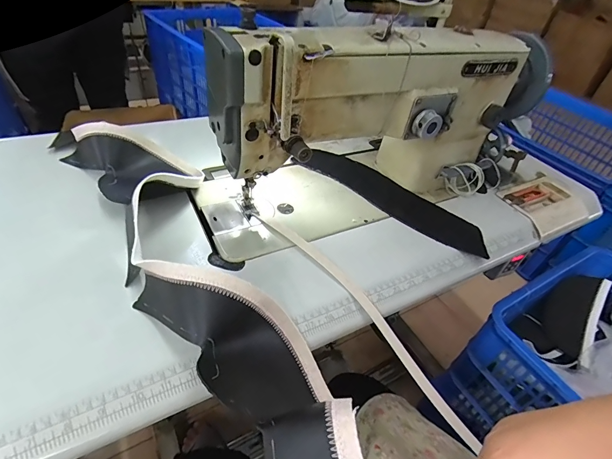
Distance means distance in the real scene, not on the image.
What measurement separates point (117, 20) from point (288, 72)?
1209 millimetres

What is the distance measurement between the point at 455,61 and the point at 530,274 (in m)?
1.407

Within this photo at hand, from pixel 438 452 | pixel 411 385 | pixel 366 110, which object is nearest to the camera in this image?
pixel 366 110

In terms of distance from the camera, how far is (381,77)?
1.273ft

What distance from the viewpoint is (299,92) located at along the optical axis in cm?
36.1

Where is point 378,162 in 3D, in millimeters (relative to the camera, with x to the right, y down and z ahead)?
(131, -121, 620)

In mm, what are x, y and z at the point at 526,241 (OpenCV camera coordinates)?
(350, 20, 548)

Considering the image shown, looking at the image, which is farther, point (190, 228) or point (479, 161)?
point (479, 161)

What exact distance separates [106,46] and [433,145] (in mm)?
1253

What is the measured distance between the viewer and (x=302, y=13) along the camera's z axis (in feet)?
7.410

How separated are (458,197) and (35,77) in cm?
136.4

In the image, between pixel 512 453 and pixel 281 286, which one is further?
pixel 281 286

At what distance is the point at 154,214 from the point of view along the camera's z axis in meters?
0.464

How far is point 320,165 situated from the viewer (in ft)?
1.955

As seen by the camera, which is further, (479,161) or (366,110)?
(479,161)

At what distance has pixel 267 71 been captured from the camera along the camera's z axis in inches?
13.37

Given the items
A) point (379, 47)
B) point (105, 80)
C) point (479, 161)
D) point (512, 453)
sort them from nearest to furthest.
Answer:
1. point (512, 453)
2. point (379, 47)
3. point (479, 161)
4. point (105, 80)

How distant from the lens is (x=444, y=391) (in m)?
0.732

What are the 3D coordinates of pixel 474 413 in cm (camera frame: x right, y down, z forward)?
(33.6, 36.6, 68.8)

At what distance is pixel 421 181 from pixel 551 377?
0.352 metres

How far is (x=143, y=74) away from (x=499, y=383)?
2051 millimetres

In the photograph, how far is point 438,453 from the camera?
0.471 meters

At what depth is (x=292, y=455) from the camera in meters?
0.237
